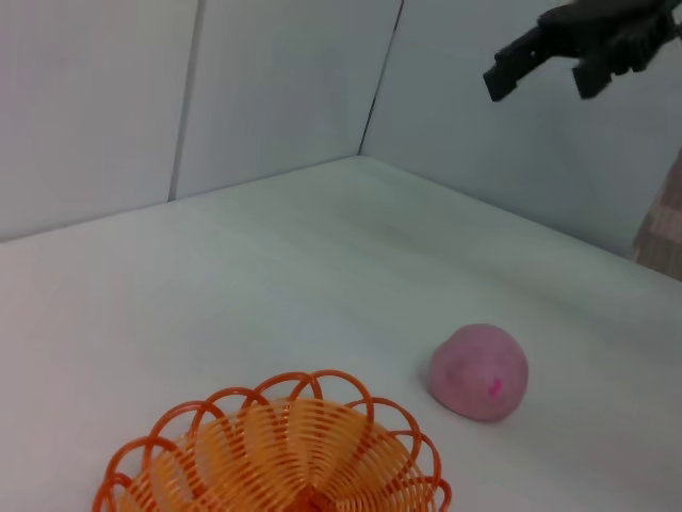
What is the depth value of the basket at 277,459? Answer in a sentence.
The basket at 277,459 has a depth from the camera of 12.8 inches.
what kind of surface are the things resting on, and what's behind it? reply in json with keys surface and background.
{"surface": "plain white, flat surface", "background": "pale panels with dark seams"}
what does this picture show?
an orange woven basket with a looped rim and a round pink object sit on a white surface, with part of a dark gripper in the top right.
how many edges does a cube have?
twelve edges
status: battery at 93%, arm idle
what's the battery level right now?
the battery is at 93%.
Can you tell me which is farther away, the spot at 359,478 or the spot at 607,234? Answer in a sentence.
Of the two, the spot at 359,478 and the spot at 607,234, the farther is the spot at 607,234.
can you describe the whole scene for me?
a white surface runs back to pale panels with dark seams between them. an orange woven basket is cut off at the bottom of the frame, and a roundish pink object with a brighter pink spot lies to its right. a dark, blurry gripper part pokes in from the top right corner.
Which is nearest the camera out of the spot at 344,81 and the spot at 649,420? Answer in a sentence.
The spot at 344,81 and the spot at 649,420 differ in depth, and the closer of them is the spot at 649,420.
